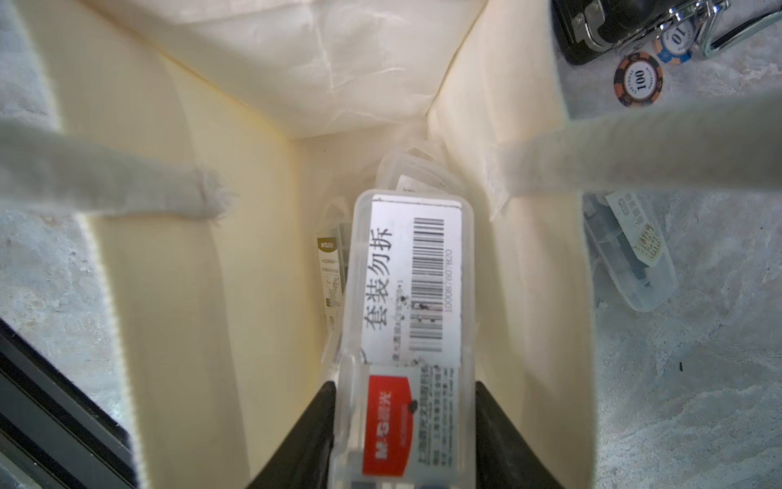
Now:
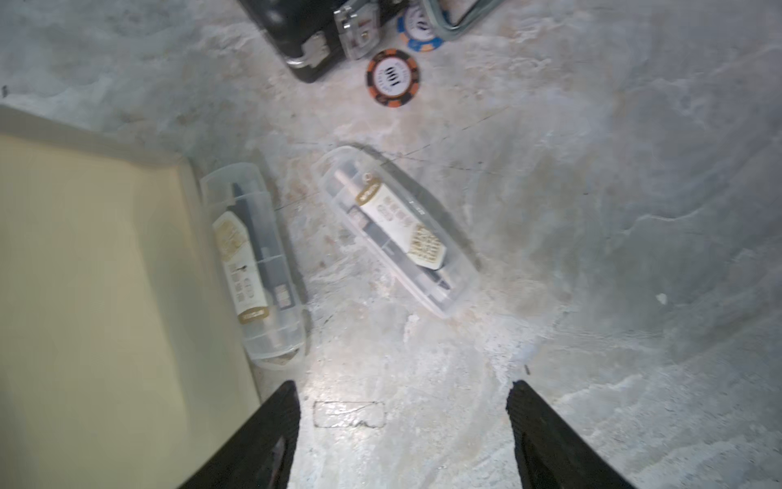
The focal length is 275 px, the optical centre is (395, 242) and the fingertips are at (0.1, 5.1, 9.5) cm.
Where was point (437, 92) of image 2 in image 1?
[670, 105]
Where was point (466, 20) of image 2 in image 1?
[721, 45]
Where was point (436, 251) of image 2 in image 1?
[656, 251]
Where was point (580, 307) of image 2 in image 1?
[732, 322]
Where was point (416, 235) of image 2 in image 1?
[644, 233]
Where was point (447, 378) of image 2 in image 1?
[617, 362]
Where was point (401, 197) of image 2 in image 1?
[637, 196]
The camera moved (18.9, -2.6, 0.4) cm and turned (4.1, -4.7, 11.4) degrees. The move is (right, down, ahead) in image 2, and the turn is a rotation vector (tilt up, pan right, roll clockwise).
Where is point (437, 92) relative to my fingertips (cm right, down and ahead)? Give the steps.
Same point in image 1: (670, 105)
Lens distortion: small
Without the rotation = (670, 105) rotated by (-4.1, 4.7, -11.4) degrees = (673, 63)
Parallax in x = 673 - 437 = 236 px
Pixels from centre = 673 - 395 = 278 px
Depth = (focal length · move right - pixels from centre · move ahead) / parallax = (275 · 18.9 - 278 · 0.4) / 236 = (5197.5 - 111.2) / 236 = 5086.3 / 236 = 21.6 cm
Right of the camera ≈ 3.3 cm
Down from the camera ≈ -11.0 cm
From the fingertips = (right, down, depth) - fingertips = (3.3, -11.0, 21.6) - (0.1, 5.1, 9.5) = (3.2, -16.1, 12.1) cm
Would the fingertips close on that exact spot? no
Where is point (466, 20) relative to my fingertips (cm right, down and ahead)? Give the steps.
Same point in image 1: (721, 45)
Lens distortion: small
Without the rotation = (721, 45) rotated by (-4.1, 4.7, -11.4) degrees = (711, -8)
Parallax in x = 711 - 466 = 245 px
Pixels from centre = 711 - 395 = 316 px
Depth = (focal length · move right - pixels from centre · move ahead) / parallax = (275 · 18.9 - 316 · 0.4) / 245 = (5197.5 - 126.4) / 245 = 5071.1 / 245 = 20.7 cm
Right of the camera ≈ 5.3 cm
Down from the camera ≈ -15.6 cm
From the fingertips = (right, down, depth) - fingertips = (5.3, -15.6, 20.7) - (0.1, 5.1, 9.5) = (5.2, -20.7, 11.2) cm
Would the fingertips close on that exact spot? no
